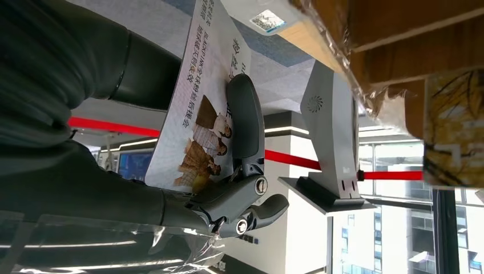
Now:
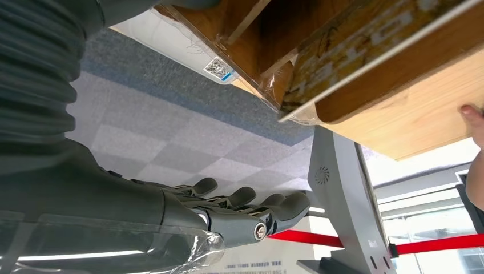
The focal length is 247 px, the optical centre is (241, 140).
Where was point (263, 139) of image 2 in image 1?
[260, 56]
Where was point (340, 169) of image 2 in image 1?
[333, 100]
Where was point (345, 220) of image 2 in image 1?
[327, 147]
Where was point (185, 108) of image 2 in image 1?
[181, 10]
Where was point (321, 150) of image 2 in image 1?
[319, 78]
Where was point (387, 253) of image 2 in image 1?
[355, 178]
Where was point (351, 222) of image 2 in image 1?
[333, 150]
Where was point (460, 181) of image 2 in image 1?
hidden
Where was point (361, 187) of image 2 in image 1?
[348, 119]
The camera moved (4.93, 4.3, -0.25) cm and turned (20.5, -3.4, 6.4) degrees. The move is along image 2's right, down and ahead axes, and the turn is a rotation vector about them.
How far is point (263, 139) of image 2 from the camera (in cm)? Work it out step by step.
Same point in image 1: (260, 56)
Lens distortion: small
Without the rotation = (260, 56) rotated by (-20.5, 3.4, -6.4) degrees = (269, 145)
Shift in x = 269 - 263 = 6 px, too small to triangulate
Depth by eye ~ 195.1 cm
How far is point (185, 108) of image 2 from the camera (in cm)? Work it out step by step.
Same point in image 1: (181, 10)
Lens distortion: small
Without the rotation = (181, 10) rotated by (-20.5, 3.4, -6.4) degrees = (194, 115)
Shift in x = 194 - 185 = 9 px, too small to triangulate
Depth by eye ~ 155.7 cm
